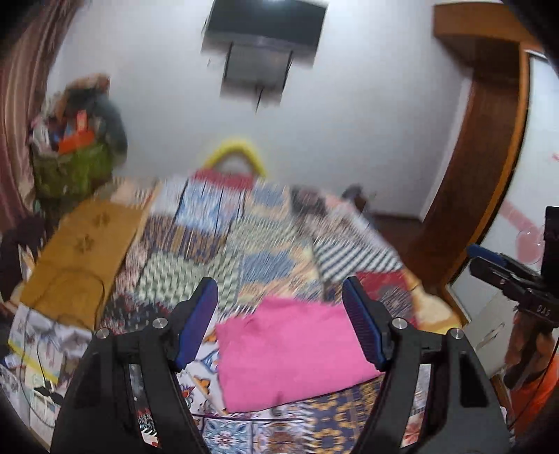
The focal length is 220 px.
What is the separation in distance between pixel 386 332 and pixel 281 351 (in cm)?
26.7

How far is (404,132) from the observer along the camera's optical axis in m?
1.589

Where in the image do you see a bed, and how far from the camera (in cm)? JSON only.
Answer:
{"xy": [265, 251], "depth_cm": 54.1}

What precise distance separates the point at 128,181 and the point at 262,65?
1048 millimetres

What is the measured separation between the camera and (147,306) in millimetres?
343

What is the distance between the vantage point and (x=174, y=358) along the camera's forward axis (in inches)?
2.30

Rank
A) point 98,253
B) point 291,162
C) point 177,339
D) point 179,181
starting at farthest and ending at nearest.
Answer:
point 291,162
point 179,181
point 98,253
point 177,339

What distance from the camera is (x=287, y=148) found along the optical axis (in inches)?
60.14

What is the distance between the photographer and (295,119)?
1.411 metres

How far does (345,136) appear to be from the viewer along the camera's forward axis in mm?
1548

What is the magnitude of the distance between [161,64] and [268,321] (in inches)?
63.37

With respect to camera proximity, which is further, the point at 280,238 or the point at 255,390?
the point at 280,238

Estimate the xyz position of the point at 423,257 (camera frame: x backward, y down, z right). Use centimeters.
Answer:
(-166.9, 29.4, 135.0)

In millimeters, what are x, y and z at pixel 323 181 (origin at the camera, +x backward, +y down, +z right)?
(-1745, -377, 370)

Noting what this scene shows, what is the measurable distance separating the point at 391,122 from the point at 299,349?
1.892m

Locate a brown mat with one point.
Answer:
(80, 258)

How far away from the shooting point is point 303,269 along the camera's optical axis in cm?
46.8

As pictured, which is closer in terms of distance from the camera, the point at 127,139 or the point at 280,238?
the point at 280,238

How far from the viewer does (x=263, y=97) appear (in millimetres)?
1280

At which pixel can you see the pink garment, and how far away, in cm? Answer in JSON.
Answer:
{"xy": [290, 352], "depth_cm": 28.5}
